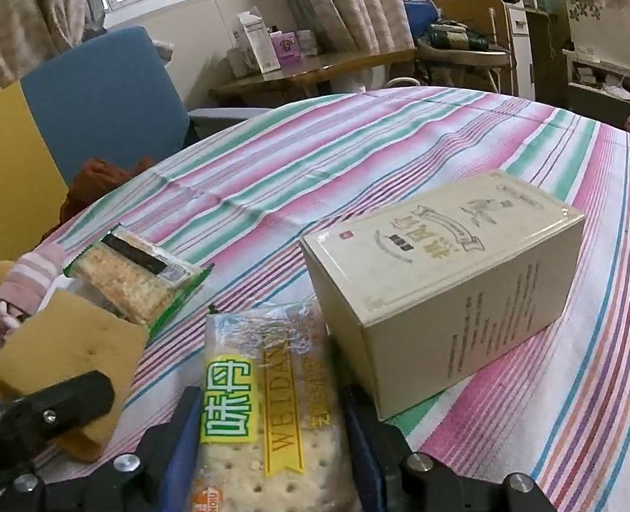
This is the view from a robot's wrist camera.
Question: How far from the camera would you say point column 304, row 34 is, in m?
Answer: approximately 1.183 metres

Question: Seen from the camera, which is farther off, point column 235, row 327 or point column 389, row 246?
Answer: point column 235, row 327

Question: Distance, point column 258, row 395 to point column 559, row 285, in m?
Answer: approximately 0.119 metres

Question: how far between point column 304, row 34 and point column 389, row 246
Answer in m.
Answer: approximately 1.379 metres

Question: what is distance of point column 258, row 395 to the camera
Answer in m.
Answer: approximately 0.108 metres

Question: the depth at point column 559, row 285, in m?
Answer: approximately 0.112 metres

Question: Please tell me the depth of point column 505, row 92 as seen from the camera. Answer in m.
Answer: approximately 1.592 metres

